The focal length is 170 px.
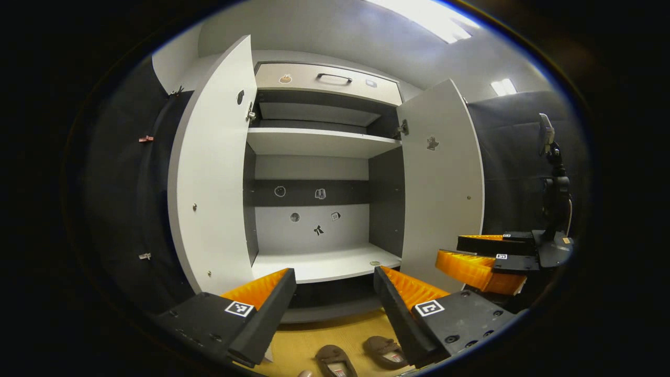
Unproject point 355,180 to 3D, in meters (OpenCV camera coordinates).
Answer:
(0.092, -0.060, 0.715)

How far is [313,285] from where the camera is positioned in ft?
1.983

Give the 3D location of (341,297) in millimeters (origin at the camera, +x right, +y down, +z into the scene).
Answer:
(27, 445, 518)

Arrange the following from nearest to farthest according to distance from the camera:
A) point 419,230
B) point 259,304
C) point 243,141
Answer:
point 259,304 < point 243,141 < point 419,230

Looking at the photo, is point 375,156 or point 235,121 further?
point 375,156

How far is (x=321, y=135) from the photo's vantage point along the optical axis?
442 mm

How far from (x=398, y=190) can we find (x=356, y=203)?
230 mm

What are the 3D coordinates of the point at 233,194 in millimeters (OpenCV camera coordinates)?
(-203, 3, 295)

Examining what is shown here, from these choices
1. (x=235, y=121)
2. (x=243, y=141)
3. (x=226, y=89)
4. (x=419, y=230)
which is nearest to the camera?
(x=226, y=89)

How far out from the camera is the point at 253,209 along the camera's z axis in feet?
1.934

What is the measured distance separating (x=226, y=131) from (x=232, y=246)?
0.235 meters

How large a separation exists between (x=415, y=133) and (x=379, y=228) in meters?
0.432

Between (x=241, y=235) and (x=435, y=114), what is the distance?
0.579 metres

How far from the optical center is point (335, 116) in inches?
24.32

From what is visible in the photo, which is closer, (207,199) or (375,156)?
(207,199)

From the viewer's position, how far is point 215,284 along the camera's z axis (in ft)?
0.486

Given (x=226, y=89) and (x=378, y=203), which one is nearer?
(x=226, y=89)

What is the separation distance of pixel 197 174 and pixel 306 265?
1.484ft

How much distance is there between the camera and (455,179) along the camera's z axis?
30.3cm

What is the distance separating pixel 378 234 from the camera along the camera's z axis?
0.659m

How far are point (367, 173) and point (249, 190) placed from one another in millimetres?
492

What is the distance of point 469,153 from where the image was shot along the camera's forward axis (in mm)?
255

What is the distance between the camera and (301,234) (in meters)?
0.660
